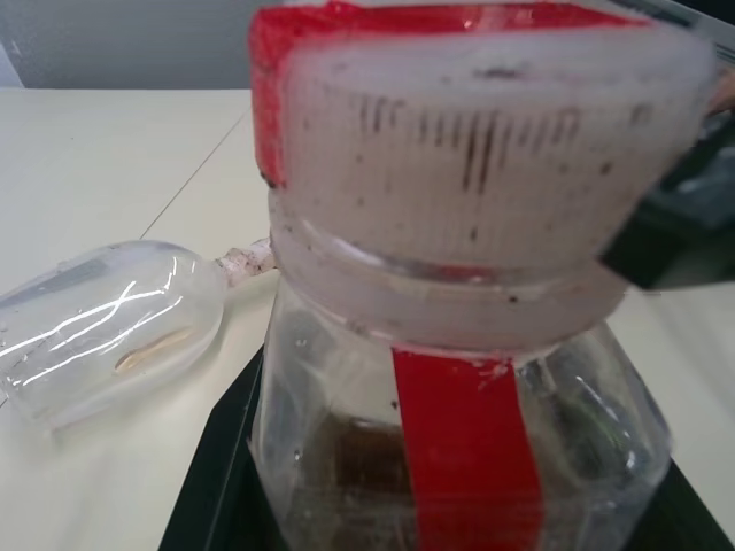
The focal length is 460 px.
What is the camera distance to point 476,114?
0.115 metres

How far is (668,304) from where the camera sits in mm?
255

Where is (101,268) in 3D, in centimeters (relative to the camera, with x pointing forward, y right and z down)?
(20.7, -12.3, -0.5)

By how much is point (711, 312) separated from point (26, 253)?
441 mm

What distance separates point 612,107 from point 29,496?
9.94 inches

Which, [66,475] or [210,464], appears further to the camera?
[66,475]

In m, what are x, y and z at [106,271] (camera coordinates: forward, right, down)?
(0.207, -0.121, -0.004)

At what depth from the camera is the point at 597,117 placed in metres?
0.119

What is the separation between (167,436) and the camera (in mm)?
201

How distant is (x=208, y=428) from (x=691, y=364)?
0.798 ft

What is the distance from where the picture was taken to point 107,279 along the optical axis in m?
0.205

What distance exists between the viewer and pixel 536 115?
115mm

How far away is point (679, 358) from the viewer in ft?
0.745

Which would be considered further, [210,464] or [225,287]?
[225,287]

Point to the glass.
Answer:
(105, 328)

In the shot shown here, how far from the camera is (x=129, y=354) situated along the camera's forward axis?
0.212 metres

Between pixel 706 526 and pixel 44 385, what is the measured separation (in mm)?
233

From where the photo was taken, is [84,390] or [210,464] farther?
[84,390]
